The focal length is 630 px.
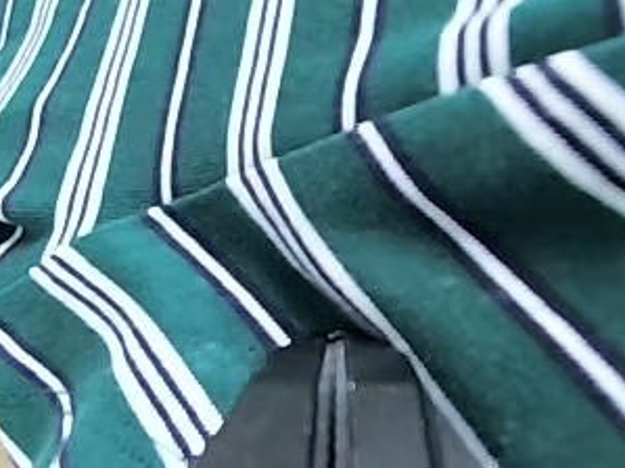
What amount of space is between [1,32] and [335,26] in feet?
0.402

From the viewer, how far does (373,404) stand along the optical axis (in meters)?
0.079

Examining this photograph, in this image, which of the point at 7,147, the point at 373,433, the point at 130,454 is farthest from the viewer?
the point at 7,147

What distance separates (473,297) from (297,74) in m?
0.049

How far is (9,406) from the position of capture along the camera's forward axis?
5.21 inches

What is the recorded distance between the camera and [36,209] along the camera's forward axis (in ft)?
0.452

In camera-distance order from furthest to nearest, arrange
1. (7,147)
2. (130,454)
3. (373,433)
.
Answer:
(7,147), (130,454), (373,433)

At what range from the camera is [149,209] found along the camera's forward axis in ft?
0.390

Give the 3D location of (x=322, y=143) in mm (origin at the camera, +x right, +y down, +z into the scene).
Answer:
(2, -14, 97)

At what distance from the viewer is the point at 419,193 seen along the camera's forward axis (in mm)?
90

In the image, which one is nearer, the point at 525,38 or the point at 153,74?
the point at 525,38

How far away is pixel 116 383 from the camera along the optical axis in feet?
0.362

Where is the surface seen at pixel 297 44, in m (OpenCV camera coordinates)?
(-0.002, -0.033, 0.112)

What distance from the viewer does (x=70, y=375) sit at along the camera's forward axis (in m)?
0.118

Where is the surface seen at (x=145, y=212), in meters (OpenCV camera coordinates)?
(-0.031, -0.004, 0.120)

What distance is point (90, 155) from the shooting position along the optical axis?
13.6cm

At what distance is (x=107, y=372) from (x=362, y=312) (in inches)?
1.96

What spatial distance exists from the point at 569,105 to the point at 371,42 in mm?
35

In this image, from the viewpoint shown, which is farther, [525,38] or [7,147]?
[7,147]

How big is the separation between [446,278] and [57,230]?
8.4 centimetres

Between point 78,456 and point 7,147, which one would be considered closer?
point 78,456

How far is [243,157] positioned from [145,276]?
2.8 cm

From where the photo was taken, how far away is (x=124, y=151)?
130 mm
